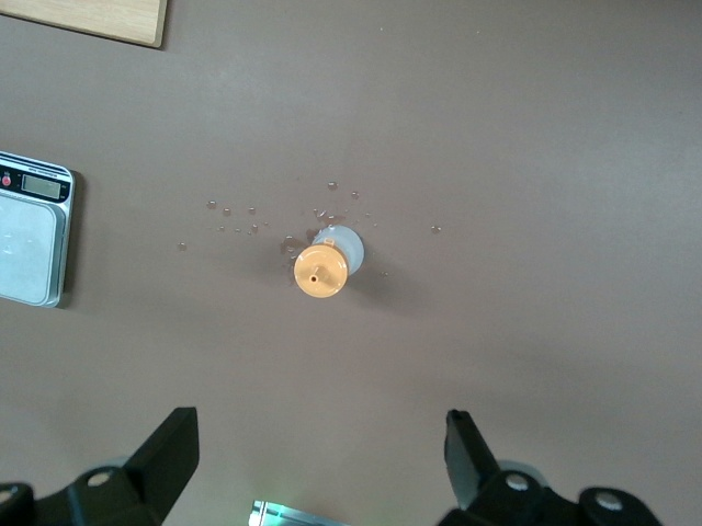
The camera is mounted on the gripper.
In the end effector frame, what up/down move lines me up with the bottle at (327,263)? 0.032 m up
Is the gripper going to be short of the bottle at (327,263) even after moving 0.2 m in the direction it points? Yes
